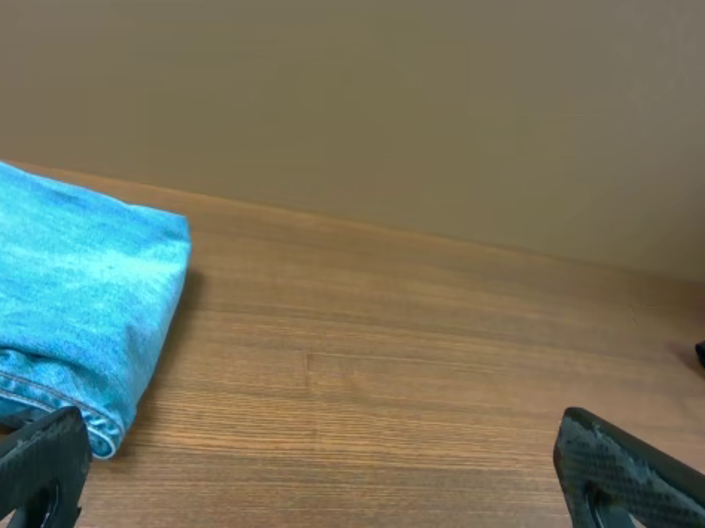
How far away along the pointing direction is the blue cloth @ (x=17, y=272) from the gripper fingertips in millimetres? Something like 205 millimetres.
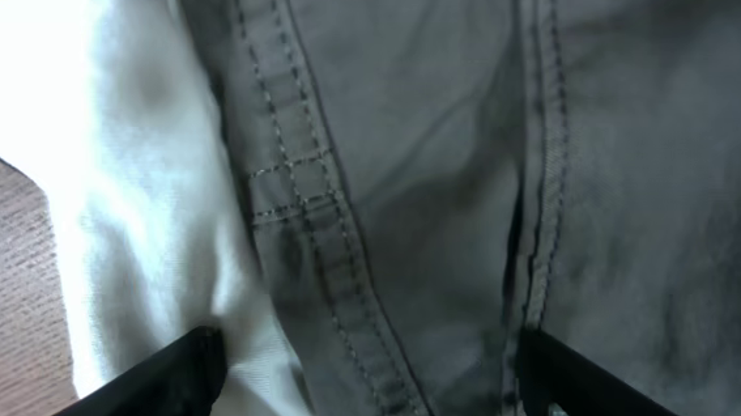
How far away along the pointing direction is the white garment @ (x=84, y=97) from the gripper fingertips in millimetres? Something like 21 millimetres.
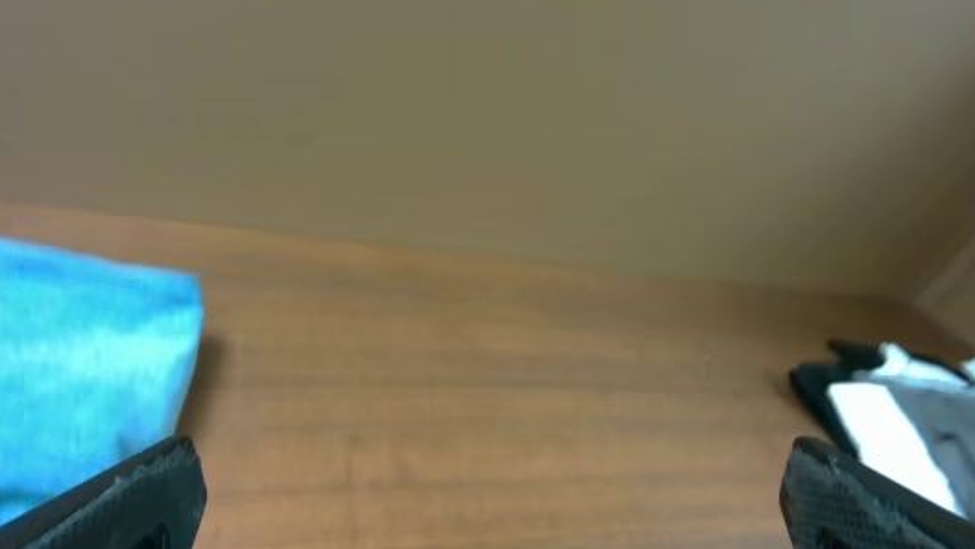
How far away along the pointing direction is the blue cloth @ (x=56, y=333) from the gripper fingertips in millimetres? Something like 231 millimetres.
